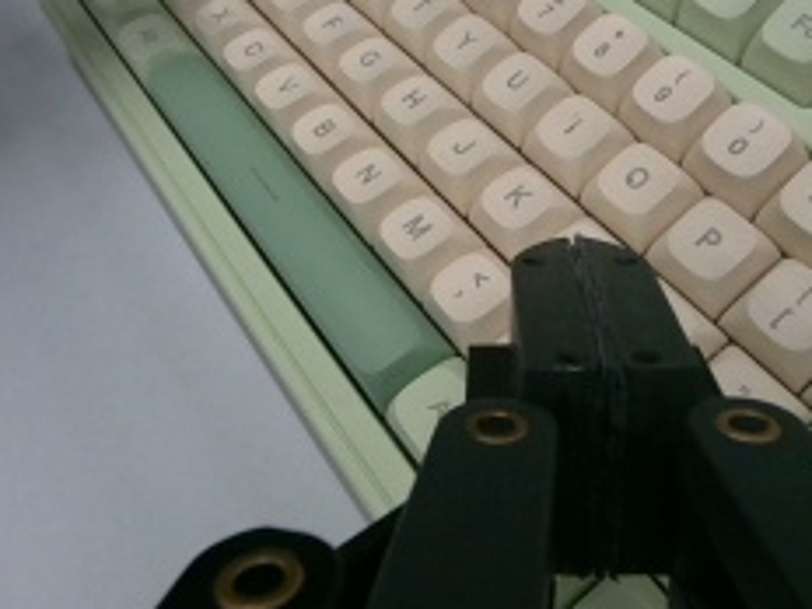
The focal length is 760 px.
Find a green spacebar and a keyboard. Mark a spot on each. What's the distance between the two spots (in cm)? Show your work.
Green spacebar: pixel (379, 334), depth ≈ 14.4 cm
Keyboard: pixel (449, 61), depth ≈ 17.5 cm
Gap across the image ≈ 6.0 cm
Depth gap = 17.5 - 14.4 = 3.1 cm
Distance = √(gap across the image² + depth gap²) = √(6.0² + 3.1²) = 6.8 cm
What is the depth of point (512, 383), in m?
0.081
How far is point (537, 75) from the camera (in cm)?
16.6
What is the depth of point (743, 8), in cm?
15.7
